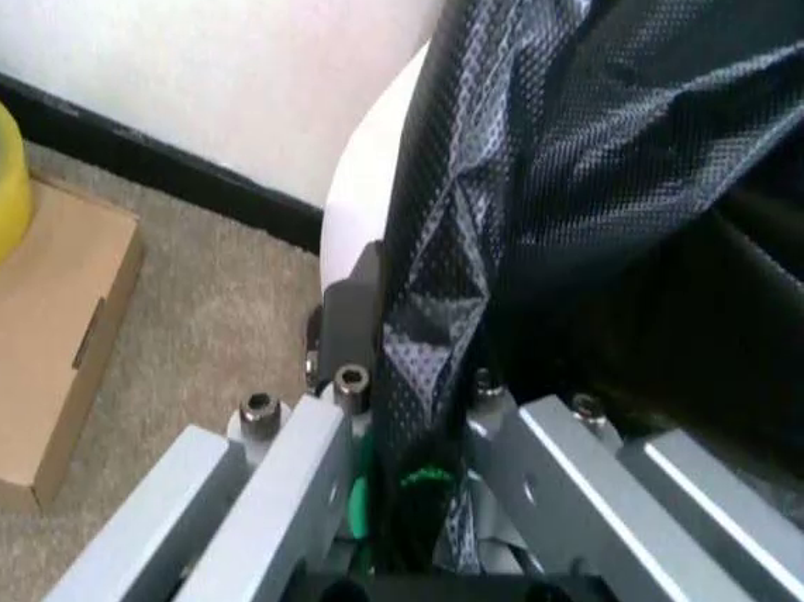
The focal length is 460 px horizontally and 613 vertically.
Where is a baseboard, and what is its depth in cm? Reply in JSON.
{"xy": [86, 135], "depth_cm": 45.3}
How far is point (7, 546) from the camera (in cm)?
31.8
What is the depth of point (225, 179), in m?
0.477
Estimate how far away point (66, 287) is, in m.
0.351
